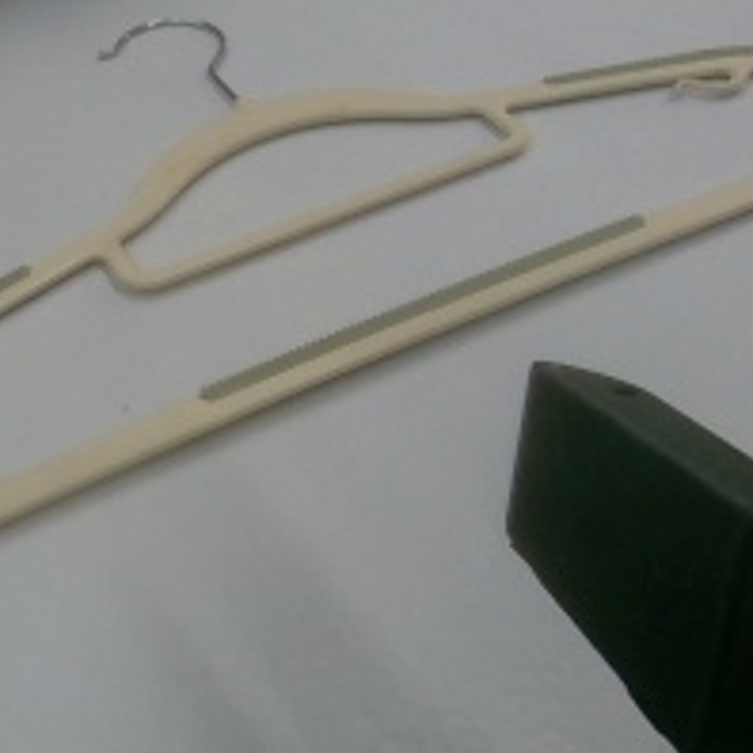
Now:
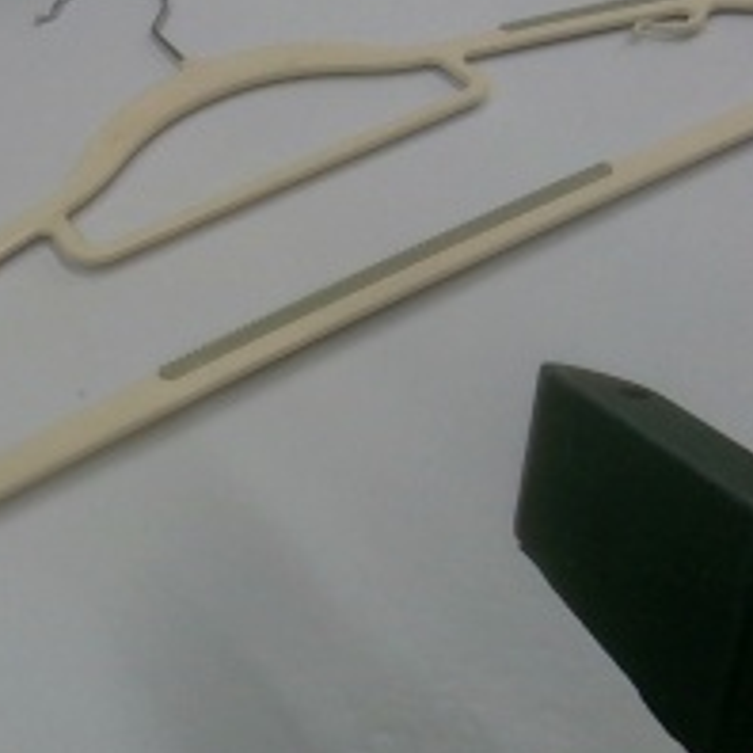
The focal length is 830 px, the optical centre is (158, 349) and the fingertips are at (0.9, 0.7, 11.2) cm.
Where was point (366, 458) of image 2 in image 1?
[392, 483]
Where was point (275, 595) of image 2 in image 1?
[295, 609]
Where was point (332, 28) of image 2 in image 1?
[382, 75]
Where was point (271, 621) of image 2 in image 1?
[290, 633]
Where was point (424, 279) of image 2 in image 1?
[458, 317]
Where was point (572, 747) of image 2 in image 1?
out of view
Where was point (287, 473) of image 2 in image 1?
[315, 495]
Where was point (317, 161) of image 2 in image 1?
[360, 201]
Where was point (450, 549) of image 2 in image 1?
[466, 572]
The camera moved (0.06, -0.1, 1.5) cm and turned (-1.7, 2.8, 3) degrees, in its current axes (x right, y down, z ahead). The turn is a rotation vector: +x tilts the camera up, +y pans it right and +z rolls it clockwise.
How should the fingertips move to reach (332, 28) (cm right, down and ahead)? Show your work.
In image 1: (382, 75)
Lens distortion: small
Without the rotation = (382, 75) rotated by (1.7, -2.8, -3) degrees = (326, 40)
Parallax in y = 40 − 28 = 12 px
Pixels from centre = 40 − 349 = -309 px
Depth = (focal length × move down − pixels from centre × move ahead) ÷ parallax = (830 × (-0.1) − (-309) × 1.5) ÷ 12 = (-83 − (-463.5)) ÷ 12 = 380.5 ÷ 12 = 31.7 cm
Right of the camera = (x − centre x) × depth ÷ focal length = (332 − 158) × 31.7 ÷ 830 = 6.6 cm
Down from the camera = (y − centre y) × depth ÷ focal length = (28 − 349) × 31.7 ÷ 830 = -12.3 cm
Offset = (right, down, depth) − fingertips = (6.6, -12.3, 31.7) − (0.9, 0.7, 11.2) = (5.7, -13.0, 20.5) cm
Between the fingers? no
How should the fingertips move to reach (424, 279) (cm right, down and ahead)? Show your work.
In image 1: (458, 317)
Lens distortion: small, but the point shifts too little to triangulate reliably
Estimated depth ≈ 22.9 cm
Right of the camera = (x − centre x) × depth ÷ focal length = (424 − 158) × 22.9 ÷ 830 = 7.3 cm
Down from the camera = (y − centre y) × depth ÷ focal length = (279 − 349) × 22.9 ÷ 830 = -1.9 cm
Offset = (right, down, depth) − fingertips = (7.3, -1.9, 22.9) − (0.9, 0.7, 11.2) = (6.4, -2.6, 11.7) cm
Between the fingers? no
